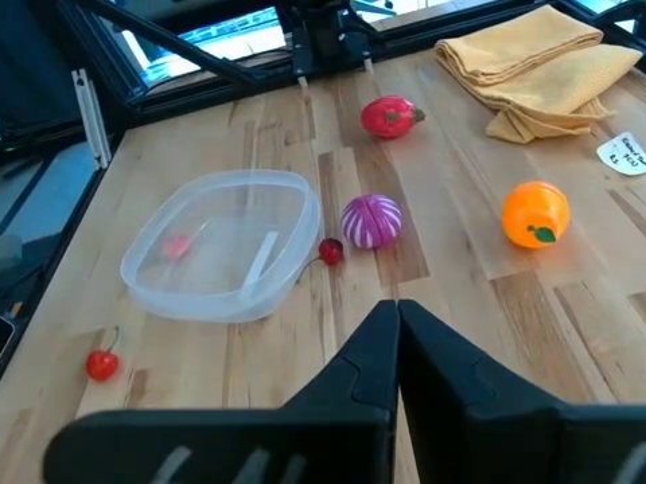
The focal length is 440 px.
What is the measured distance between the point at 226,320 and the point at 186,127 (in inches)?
16.40

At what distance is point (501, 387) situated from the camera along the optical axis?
0.06 metres

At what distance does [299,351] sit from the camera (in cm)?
35.3

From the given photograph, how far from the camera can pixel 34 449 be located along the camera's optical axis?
35.5 cm

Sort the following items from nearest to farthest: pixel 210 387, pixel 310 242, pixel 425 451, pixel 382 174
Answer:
pixel 425 451 → pixel 210 387 → pixel 310 242 → pixel 382 174

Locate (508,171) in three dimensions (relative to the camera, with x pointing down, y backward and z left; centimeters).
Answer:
(-7.3, -44.2, -19.3)

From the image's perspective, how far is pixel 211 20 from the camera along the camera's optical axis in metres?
1.06

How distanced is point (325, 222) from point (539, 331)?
0.23m

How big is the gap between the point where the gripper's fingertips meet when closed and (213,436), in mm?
77

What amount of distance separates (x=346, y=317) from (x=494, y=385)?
305mm

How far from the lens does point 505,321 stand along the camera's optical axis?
0.32m

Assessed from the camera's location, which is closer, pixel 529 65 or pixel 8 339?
pixel 8 339

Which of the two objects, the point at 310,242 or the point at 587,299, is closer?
the point at 587,299

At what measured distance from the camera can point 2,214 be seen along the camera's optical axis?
236.8 centimetres

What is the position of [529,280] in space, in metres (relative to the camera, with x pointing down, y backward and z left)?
(0.031, -0.343, -0.168)

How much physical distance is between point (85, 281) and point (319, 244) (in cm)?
25.7

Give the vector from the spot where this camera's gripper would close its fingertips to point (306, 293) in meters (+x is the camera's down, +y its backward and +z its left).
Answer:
(0.027, -0.286, 0.034)

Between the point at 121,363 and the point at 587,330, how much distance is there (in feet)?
1.24

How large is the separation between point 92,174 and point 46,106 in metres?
0.25

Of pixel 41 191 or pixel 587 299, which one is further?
pixel 41 191

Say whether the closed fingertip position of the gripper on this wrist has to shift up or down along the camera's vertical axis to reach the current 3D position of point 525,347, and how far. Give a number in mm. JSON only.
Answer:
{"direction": "down", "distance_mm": 57}

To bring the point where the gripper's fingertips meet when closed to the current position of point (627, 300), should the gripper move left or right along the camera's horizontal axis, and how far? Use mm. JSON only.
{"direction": "right", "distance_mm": 208}

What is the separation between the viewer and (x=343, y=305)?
1.229ft

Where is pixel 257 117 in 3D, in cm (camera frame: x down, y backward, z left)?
(-18.5, -66.3, 9.6)

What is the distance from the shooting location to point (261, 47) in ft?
2.71

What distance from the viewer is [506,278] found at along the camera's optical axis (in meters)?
0.35

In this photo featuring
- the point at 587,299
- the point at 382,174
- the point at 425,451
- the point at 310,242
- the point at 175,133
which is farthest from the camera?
the point at 175,133
